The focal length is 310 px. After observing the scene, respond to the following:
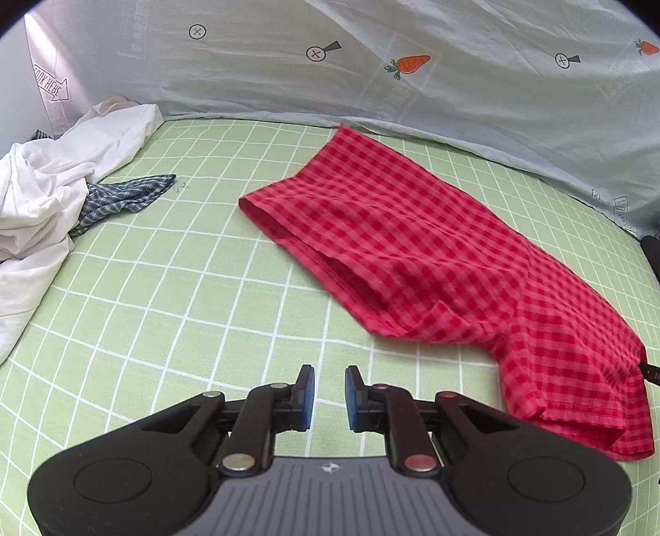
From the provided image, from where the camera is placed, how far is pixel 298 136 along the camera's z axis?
0.402m

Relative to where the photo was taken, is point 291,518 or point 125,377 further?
point 125,377

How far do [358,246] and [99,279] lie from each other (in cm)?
25.6

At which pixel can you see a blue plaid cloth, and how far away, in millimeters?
(124, 194), 284 millimeters

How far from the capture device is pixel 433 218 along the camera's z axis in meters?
0.316

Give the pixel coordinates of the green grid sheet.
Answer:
(186,289)

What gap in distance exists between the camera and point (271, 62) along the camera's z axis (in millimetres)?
352

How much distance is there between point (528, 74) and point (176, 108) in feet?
1.924

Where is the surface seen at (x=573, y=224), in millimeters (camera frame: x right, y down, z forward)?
(409, -127, 386)

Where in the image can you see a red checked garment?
[433,256]

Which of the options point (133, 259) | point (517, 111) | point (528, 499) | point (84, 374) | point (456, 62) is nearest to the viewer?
point (528, 499)

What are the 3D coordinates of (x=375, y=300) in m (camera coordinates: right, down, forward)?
(0.036, 0.000, 0.248)

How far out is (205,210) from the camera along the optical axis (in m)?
0.299

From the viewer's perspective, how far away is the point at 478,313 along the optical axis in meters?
0.243

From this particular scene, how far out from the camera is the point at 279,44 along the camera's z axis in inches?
12.86

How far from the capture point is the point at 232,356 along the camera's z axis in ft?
0.713

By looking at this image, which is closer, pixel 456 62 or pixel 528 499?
pixel 528 499

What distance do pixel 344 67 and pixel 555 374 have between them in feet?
1.536

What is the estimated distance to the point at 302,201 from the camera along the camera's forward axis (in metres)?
0.282

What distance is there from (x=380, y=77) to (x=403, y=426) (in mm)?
472
